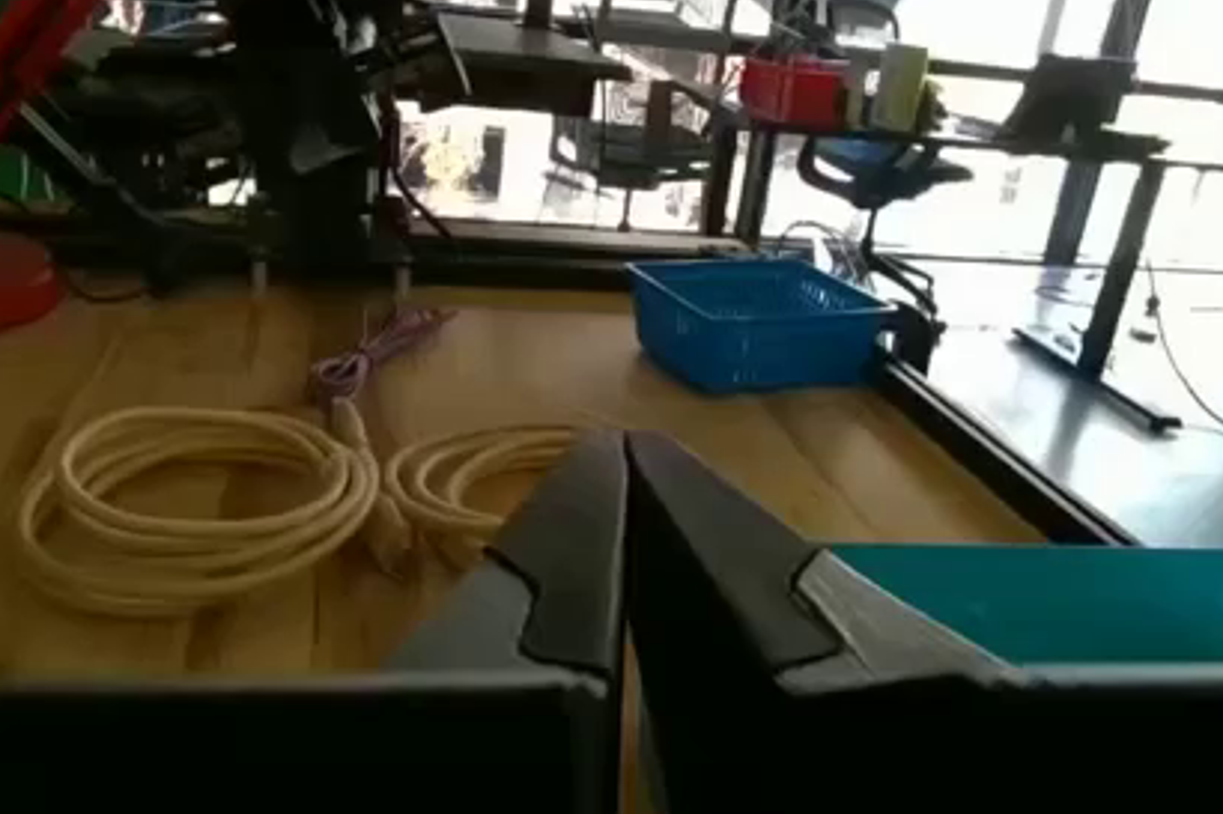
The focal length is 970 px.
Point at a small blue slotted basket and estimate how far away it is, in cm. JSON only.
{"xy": [750, 326], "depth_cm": 60.5}
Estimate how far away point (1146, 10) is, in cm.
373.5
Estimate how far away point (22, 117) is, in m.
0.667
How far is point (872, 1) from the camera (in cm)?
349.5
